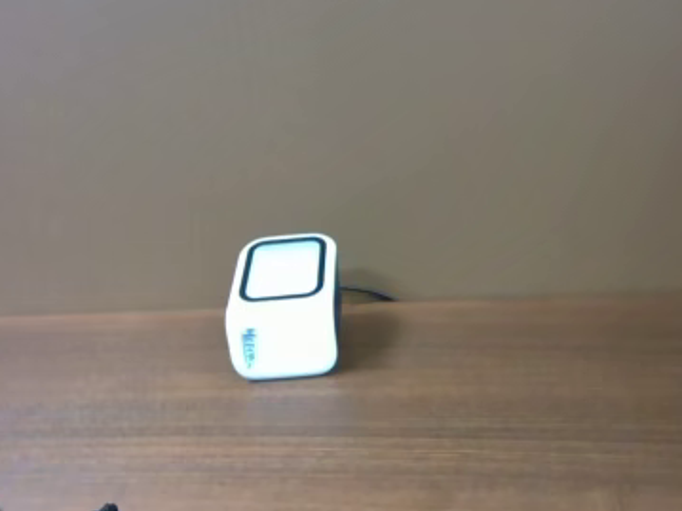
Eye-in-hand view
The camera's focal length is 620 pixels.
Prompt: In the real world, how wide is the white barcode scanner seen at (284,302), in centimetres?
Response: Best guess: 9.4 centimetres.

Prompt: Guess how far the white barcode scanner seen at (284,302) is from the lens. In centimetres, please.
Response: The camera is 50.8 centimetres from the white barcode scanner seen at (284,302).

